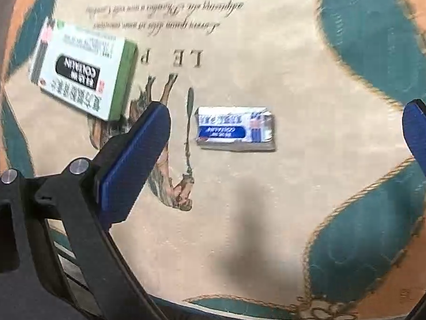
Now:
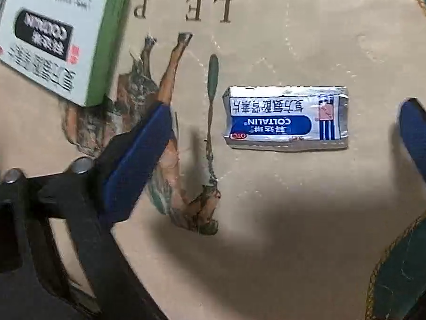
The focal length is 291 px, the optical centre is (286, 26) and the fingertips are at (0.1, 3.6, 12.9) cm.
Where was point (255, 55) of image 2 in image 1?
[216, 88]
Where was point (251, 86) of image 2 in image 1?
[211, 106]
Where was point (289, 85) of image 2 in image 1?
[234, 106]
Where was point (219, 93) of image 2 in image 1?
[193, 112]
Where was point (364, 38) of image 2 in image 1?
[288, 76]
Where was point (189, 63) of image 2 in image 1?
[176, 93]
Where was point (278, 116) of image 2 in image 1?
[227, 126]
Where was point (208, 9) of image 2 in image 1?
[187, 58]
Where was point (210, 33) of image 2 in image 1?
[188, 74]
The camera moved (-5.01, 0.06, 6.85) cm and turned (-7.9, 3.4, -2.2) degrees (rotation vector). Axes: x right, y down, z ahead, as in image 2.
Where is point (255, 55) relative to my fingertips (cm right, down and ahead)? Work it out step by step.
In image 1: (216, 88)
Lens distortion: small
Corrected for the turn = (216, 88) rotated by (7.9, -3.4, 2.2) degrees = (197, 45)
Parallax in x = 197 − 255 = -58 px
Pixels from centre = 197 − 286 = -89 px
Depth = (focal length × move right − pixels from centre × move ahead) / parallax = (291 × (-5.01) − (-89) × 6.85) / (-58) = (-1457.91 − (-609.65)) / (-58) = -848.26 / (-58) = 14.6 cm
Right of the camera = (x − centre x) × depth / focal length = (255 − 286) × 14.6 / 291 = -1.6 cm
Down from the camera = (y − centre y) × depth / focal length = (55 − 26) × 14.6 / 291 = 1.5 cm
From the fingertips = (right, down, depth) − fingertips = (-1.6, 1.5, 14.6) − (0.1, 3.6, 12.9) = (-1.7, -2.1, 1.7) cm
If I closed now, would that point be between the fingertips? no
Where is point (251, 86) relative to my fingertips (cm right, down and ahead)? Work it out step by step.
In image 1: (211, 106)
Lens distortion: small
Corrected for the turn = (211, 106) rotated by (7.9, -3.4, 2.2) degrees = (192, 62)
Parallax in x = 192 − 251 = -59 px
Pixels from centre = 192 − 286 = -94 px
Depth = (focal length × move right − pixels from centre × move ahead) / parallax = (291 × (-5.01) − (-94) × 6.85) / (-59) = (-1457.91 − (-643.9)) / (-59) = -814.01 / (-59) = 13.8 cm
Right of the camera = (x − centre x) × depth / focal length = (251 − 286) × 13.8 / 291 = -1.7 cm
Down from the camera = (y − centre y) × depth / focal length = (86 − 26) × 13.8 / 291 = 2.8 cm
From the fingertips = (right, down, depth) − fingertips = (-1.7, 2.8, 13.8) − (0.1, 3.6, 12.9) = (-1.8, -0.8, 0.9) cm
If I closed now, would that point be between the fingertips? maybe
